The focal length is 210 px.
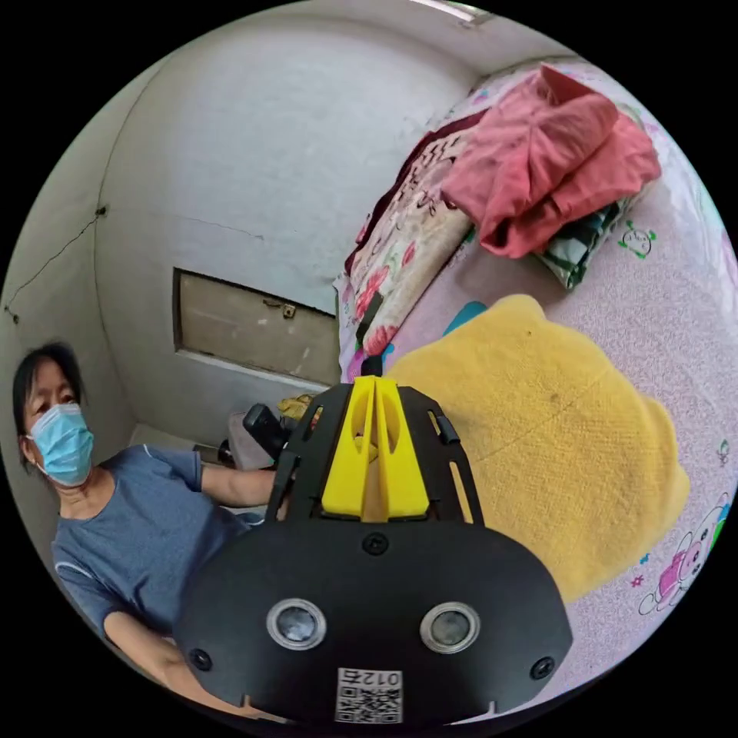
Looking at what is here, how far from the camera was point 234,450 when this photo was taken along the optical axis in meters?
2.563

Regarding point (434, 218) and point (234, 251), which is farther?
point (234, 251)

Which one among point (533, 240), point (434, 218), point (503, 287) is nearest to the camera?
point (533, 240)

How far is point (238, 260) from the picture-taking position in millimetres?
1635

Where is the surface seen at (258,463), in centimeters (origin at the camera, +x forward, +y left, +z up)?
(238.9, 141.7, -111.5)

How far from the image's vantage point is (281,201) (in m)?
1.358

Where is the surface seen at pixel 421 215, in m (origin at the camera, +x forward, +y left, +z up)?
(0.752, -0.218, 0.678)

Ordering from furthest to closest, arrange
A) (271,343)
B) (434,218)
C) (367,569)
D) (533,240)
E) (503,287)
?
1. (271,343)
2. (434,218)
3. (503,287)
4. (533,240)
5. (367,569)

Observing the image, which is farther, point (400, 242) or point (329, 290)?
point (329, 290)

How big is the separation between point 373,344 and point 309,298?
1581 mm

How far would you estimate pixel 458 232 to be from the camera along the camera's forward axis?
534 millimetres

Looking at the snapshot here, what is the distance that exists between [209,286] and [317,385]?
1907mm

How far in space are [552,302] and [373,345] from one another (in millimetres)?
581

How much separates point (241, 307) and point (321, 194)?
55.36 inches

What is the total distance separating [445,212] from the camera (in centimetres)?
60.0

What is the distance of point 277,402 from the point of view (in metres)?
3.015

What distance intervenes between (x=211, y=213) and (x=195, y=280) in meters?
0.733

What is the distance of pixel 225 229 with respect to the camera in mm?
1401

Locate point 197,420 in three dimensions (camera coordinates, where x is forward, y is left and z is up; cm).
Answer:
(297.7, 298.3, -77.8)

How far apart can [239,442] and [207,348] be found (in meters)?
1.286

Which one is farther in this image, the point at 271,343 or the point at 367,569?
the point at 271,343

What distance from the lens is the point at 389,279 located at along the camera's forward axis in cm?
85.5

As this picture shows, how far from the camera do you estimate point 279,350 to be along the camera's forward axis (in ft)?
8.318
